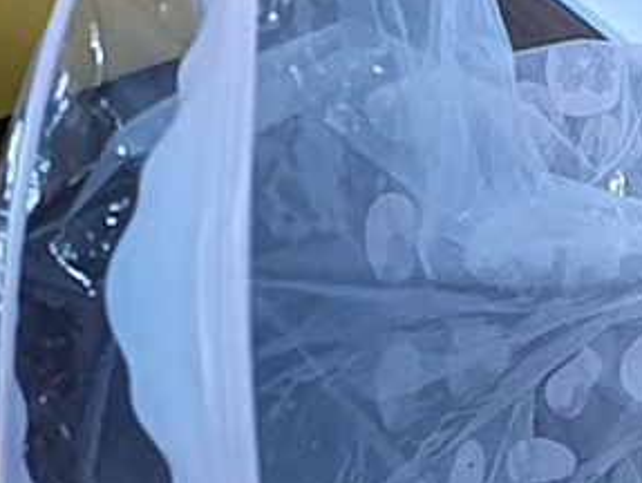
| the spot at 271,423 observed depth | 9.2 inches |
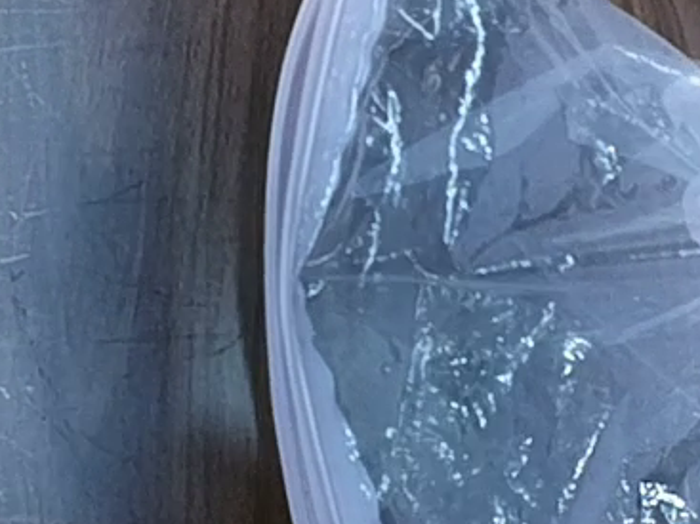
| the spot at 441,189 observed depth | 6.2 inches |
